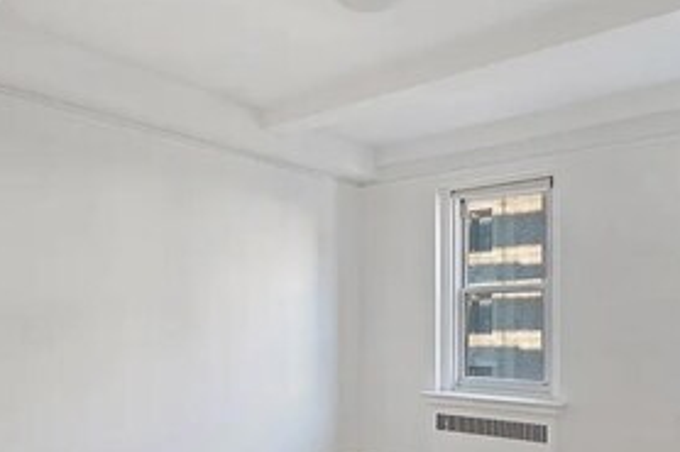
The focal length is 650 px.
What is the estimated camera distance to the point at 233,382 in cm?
461

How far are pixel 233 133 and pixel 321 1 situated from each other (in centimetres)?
152

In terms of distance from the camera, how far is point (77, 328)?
367cm

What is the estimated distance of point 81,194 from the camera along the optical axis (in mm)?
3822

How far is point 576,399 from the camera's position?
15.1 ft

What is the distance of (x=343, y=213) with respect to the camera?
19.1 feet

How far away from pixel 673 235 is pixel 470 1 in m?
2.16

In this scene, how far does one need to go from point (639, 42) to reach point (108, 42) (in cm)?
281

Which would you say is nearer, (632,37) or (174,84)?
(632,37)

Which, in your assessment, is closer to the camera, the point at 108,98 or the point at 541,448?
the point at 108,98

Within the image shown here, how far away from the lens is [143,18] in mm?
3436

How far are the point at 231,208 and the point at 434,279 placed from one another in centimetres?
182

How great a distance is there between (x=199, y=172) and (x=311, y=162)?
1.03m

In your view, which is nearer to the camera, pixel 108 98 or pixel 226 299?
pixel 108 98

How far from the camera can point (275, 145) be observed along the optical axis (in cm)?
493

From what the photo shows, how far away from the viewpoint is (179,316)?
14.1 ft

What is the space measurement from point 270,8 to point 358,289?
307 cm

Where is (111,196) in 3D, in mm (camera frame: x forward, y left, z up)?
(3979, 1412, 160)

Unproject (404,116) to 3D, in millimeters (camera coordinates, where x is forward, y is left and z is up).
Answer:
(4968, -449, 762)

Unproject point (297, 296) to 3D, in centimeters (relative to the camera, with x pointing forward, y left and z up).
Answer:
(527, 36, -60)

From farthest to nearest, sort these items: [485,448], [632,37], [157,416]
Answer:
[485,448] > [157,416] > [632,37]

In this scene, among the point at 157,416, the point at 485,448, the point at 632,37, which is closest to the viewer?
the point at 632,37

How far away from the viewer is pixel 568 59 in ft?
12.4
